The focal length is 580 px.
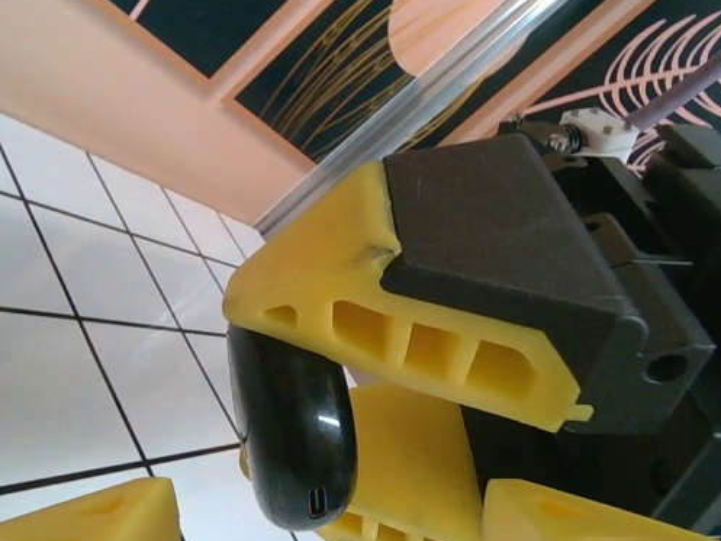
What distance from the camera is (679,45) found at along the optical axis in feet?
2.279

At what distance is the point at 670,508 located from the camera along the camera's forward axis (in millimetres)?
100

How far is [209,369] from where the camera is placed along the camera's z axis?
0.425 metres

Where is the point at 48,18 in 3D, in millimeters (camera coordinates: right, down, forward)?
(-236, -191, 424)

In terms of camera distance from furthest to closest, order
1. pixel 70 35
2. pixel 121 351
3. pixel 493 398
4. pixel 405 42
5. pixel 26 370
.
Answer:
pixel 405 42 > pixel 70 35 > pixel 121 351 > pixel 26 370 > pixel 493 398

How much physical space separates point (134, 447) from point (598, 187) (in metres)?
0.272

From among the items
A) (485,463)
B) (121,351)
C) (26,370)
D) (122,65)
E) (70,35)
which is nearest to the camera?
(485,463)

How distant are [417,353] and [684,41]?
29.55 inches

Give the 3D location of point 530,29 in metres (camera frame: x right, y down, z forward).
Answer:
(0.216, -0.307, 0.758)

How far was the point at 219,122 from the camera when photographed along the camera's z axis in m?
0.621

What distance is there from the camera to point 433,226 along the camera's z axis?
0.312 feet

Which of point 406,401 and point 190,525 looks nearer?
point 406,401

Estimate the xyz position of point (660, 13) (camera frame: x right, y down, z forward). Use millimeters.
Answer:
(352, -301, 708)

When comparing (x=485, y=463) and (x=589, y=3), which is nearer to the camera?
(x=485, y=463)

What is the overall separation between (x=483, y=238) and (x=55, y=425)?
0.840 feet

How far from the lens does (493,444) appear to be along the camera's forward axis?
145 millimetres

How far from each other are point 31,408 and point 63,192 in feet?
0.700

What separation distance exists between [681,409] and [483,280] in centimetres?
4.5

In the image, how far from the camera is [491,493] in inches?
3.58

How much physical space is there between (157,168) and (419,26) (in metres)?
0.348

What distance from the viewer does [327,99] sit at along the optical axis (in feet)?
2.291

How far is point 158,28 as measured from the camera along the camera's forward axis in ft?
1.603

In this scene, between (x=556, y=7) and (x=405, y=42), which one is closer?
(x=405, y=42)
